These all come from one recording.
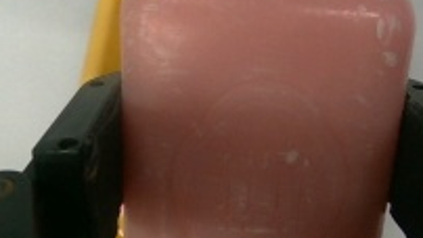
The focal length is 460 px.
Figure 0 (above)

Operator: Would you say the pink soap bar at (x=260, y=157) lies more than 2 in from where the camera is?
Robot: Yes.
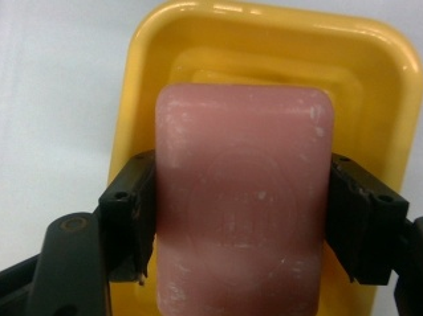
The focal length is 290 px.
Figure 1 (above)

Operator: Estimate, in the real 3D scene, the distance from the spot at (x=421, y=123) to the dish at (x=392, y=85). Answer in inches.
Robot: Around 1.8 in, point to point.
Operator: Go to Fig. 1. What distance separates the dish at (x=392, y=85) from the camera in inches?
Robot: 3.5 in.
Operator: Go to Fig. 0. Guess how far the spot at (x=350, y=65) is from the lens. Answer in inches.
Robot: Approximately 2.7 in.
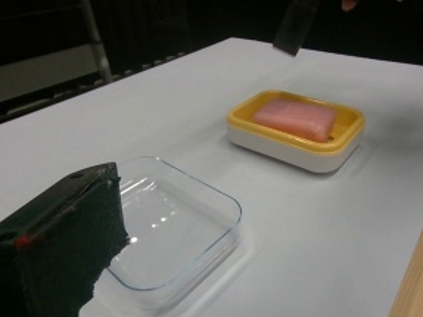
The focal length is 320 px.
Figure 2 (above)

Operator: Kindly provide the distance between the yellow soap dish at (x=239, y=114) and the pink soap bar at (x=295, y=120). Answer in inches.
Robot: 2.7 in or so.
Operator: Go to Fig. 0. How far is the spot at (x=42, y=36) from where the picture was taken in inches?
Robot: The camera is 7.2 in from the spot at (x=42, y=36).
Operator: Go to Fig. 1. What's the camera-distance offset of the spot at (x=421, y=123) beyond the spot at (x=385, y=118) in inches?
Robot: 1.1 in, approximately.
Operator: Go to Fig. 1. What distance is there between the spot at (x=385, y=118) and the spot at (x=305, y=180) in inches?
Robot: Somewhere around 1.6 in.
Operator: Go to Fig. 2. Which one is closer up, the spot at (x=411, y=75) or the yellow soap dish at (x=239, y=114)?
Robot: The closer one is the yellow soap dish at (x=239, y=114).
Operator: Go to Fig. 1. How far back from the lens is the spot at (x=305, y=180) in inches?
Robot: Depth: 2.9 in.
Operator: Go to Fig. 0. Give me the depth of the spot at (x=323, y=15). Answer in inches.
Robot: Around 2.7 in.
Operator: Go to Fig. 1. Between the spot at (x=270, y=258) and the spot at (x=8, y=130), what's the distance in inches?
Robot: I'd say 5.4 in.
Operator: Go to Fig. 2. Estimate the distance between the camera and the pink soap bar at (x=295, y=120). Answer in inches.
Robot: About 12.2 in.
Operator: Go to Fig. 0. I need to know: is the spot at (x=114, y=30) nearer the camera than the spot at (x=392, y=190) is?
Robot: No.
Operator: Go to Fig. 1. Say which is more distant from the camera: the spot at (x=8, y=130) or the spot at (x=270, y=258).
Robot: The spot at (x=8, y=130).
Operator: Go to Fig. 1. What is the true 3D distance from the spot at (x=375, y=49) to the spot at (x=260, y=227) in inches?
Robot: I'd say 2.5 in.
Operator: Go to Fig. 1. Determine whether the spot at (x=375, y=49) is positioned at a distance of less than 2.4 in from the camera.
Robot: No.
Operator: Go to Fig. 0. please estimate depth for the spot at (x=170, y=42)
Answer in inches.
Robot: 2.7 in from the camera.
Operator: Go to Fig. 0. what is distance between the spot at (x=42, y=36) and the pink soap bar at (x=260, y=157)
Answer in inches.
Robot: About 5.5 in apart.
